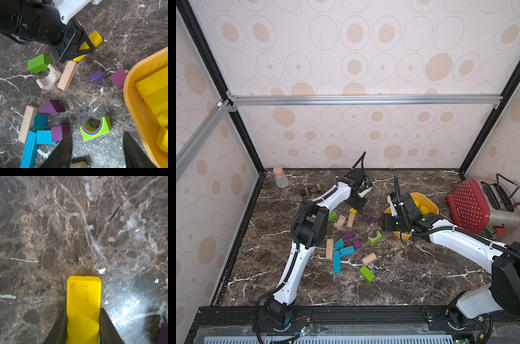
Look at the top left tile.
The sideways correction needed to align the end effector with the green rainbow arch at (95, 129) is 0.2 inches left.
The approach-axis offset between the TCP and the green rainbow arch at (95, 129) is 2.9 inches.
